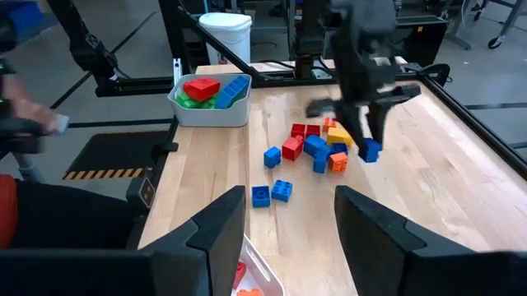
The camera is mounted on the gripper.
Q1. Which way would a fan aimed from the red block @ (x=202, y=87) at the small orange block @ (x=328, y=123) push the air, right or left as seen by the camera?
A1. right

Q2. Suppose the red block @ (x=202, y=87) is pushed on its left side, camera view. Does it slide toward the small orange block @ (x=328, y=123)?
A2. yes

